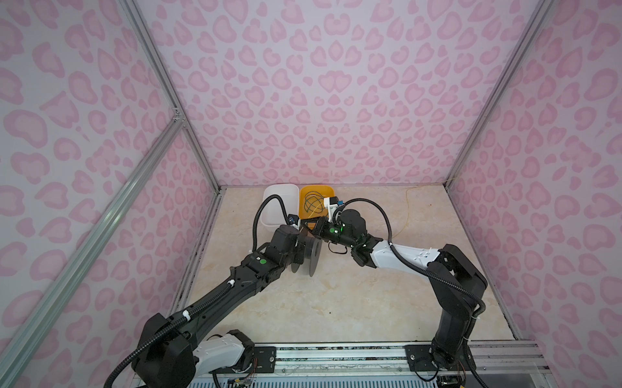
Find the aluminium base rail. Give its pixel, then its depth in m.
(516, 363), 0.744 m
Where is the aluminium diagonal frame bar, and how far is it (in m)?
(72, 264), 0.534 m
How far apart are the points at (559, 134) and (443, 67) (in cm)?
41.2
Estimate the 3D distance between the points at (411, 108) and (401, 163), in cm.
27.8
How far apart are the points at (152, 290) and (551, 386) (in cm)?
127.5
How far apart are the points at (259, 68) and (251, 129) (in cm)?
24.7
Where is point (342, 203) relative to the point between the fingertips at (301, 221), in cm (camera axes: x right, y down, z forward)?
13.5, -5.9, -2.7
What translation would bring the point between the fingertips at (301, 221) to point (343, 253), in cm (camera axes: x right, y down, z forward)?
13.7, 10.0, -4.4
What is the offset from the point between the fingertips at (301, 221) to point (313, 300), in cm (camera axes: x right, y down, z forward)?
3.9, 28.8, 5.1
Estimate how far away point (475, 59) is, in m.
0.833
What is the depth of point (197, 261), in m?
0.994
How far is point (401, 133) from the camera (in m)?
1.046
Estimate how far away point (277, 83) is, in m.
0.890
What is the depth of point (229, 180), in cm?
124.3
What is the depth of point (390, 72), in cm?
86.8
